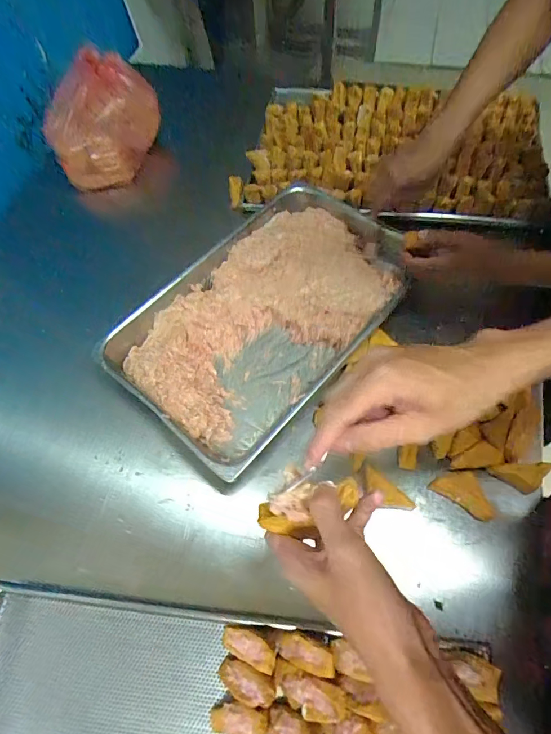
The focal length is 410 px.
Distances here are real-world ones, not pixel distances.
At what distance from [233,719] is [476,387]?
1.506ft

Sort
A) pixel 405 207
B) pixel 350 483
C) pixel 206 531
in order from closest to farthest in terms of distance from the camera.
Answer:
pixel 350 483, pixel 405 207, pixel 206 531

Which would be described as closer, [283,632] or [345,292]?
[283,632]

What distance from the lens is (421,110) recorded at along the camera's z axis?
100.5 cm

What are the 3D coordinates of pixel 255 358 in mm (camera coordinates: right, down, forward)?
(-36, -15, 747)

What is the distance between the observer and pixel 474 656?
465 millimetres

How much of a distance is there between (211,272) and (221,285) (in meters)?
0.036

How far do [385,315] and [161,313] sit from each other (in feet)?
1.286

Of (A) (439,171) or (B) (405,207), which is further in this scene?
(A) (439,171)

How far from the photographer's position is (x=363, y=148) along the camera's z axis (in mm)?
986

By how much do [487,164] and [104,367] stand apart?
90.4 cm

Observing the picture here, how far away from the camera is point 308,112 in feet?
3.460

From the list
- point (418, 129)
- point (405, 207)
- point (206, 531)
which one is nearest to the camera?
point (405, 207)

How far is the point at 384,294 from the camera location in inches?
27.95

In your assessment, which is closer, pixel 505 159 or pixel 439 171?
pixel 505 159

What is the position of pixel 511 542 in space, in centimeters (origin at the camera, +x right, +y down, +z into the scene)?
(34.0, 25.3, 59.4)

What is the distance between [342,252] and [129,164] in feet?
2.106

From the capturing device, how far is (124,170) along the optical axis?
41.00 inches

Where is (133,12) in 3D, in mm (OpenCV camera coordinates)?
(-620, -1547, 1796)

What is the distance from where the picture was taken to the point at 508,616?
55.8 centimetres

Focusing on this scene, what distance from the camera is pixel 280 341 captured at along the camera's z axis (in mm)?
747

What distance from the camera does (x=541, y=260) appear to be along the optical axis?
0.634m

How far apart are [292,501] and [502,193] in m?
0.807
